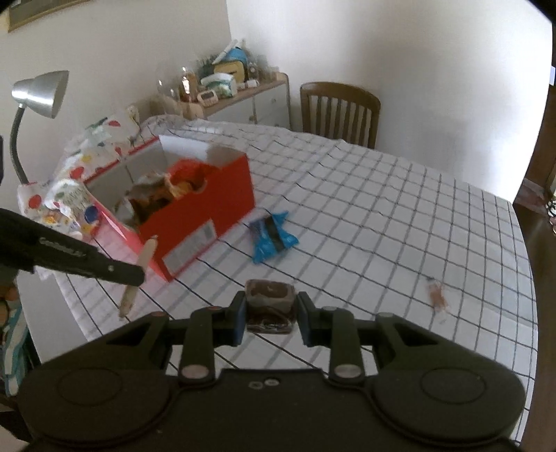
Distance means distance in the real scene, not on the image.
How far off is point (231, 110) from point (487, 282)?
1.000 meters

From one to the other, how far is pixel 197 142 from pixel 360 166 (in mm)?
346

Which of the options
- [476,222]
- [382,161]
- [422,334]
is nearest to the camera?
[422,334]

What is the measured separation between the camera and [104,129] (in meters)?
0.669

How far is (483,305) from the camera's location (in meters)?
0.266

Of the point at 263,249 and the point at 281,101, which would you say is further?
the point at 281,101

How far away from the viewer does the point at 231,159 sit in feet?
1.376

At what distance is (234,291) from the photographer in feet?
1.102

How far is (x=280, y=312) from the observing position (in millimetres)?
127

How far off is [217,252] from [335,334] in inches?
12.99

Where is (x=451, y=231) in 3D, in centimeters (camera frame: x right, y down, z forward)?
(31.3, -0.8, 37.4)

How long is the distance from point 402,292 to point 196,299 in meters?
0.276

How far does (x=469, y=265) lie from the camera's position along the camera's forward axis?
0.319m

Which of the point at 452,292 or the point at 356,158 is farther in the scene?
the point at 356,158

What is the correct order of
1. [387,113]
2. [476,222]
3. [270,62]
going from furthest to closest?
1. [270,62]
2. [387,113]
3. [476,222]

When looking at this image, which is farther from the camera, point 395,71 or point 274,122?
point 274,122

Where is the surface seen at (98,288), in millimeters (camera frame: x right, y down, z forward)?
(-288, 86, 351)

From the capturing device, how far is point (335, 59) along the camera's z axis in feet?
3.220

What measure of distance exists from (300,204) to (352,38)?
3.197ft

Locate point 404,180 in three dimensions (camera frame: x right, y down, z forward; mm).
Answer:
(277, -115, 484)

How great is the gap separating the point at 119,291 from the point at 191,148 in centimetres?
30.0

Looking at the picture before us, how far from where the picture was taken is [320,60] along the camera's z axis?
1.026m

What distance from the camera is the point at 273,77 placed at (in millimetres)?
1155
